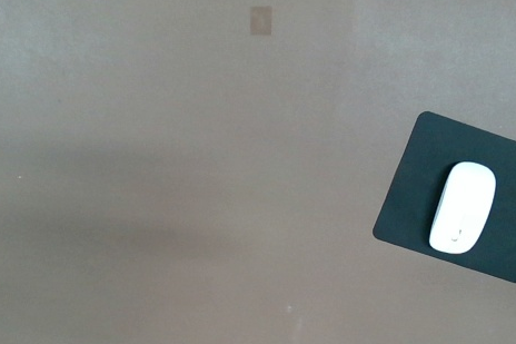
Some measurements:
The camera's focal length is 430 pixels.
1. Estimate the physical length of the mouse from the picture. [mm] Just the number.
111
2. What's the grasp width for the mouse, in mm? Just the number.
60
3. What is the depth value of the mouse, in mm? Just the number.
499
